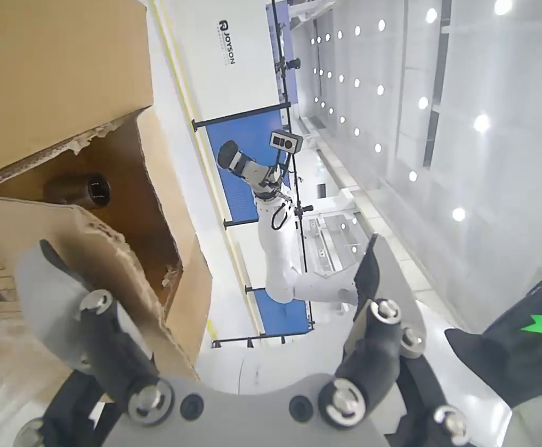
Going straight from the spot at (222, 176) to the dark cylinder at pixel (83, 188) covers 318.9 centimeters.
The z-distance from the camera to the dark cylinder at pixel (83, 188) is 31.4 centimeters.
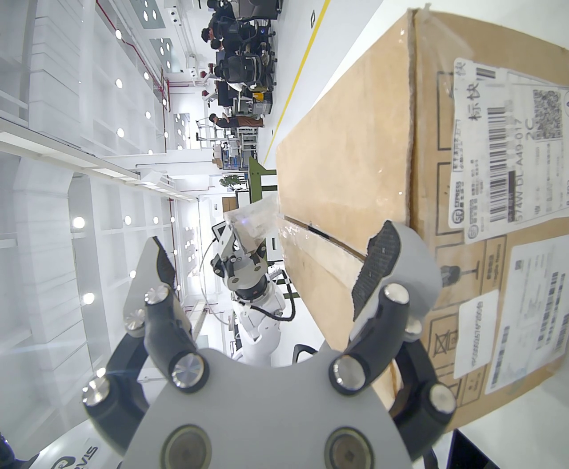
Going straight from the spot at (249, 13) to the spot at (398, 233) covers 401.3 centimeters.
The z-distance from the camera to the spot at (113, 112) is 471.3 centimeters.
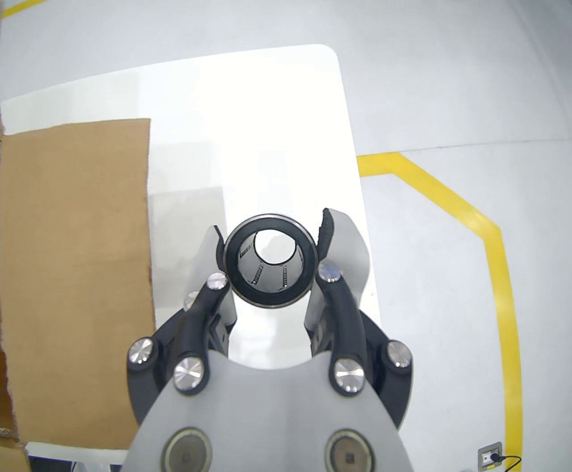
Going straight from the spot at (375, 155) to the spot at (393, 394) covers 103.4 centimeters.
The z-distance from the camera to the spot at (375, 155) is 94.2 centimeters.
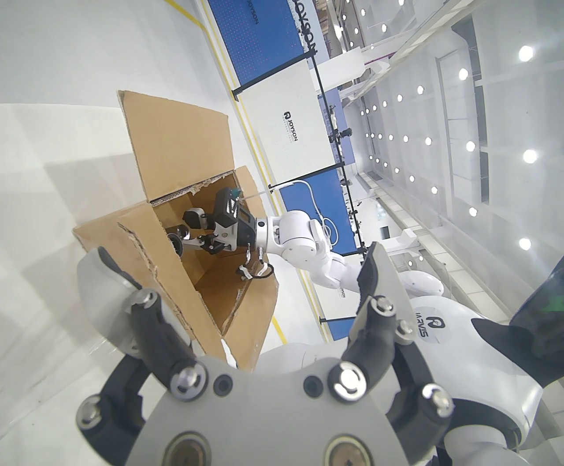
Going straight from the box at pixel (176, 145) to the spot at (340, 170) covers 311.7 centimeters.
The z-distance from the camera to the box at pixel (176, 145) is 29.7 centimeters.
